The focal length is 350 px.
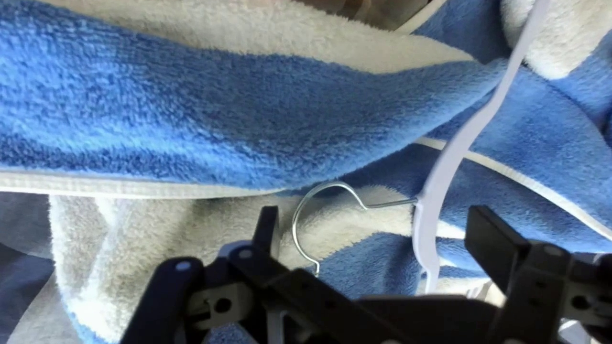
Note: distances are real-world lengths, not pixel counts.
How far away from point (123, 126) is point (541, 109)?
26.3cm

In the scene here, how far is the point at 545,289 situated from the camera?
0.090m

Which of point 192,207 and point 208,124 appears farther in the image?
point 192,207

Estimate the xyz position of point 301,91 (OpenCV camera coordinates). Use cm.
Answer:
(-0.3, -3.6, 15.3)

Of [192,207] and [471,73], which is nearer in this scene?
[192,207]

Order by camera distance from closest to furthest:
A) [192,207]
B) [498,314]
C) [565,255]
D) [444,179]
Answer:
[498,314] < [565,255] < [192,207] < [444,179]

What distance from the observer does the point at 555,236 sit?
0.260m

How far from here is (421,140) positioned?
0.233m

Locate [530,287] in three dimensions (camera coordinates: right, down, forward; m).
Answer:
(0.057, 0.029, 0.090)

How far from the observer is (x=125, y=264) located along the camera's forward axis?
0.475ft

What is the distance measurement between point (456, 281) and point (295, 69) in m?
0.256

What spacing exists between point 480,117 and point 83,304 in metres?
0.232

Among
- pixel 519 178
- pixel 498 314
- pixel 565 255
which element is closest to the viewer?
pixel 498 314

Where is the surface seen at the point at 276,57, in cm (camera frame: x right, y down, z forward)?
(-1.3, -4.9, 14.8)

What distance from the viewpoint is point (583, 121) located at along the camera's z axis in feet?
0.807

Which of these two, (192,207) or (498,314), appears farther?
(192,207)

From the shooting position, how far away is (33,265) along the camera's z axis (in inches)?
7.76

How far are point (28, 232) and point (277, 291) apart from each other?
176 millimetres

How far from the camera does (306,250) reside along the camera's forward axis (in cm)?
20.9

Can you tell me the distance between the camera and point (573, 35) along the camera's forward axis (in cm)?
22.7

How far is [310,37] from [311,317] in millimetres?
117

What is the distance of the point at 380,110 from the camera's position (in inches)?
6.57

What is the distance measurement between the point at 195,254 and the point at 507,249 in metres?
0.127
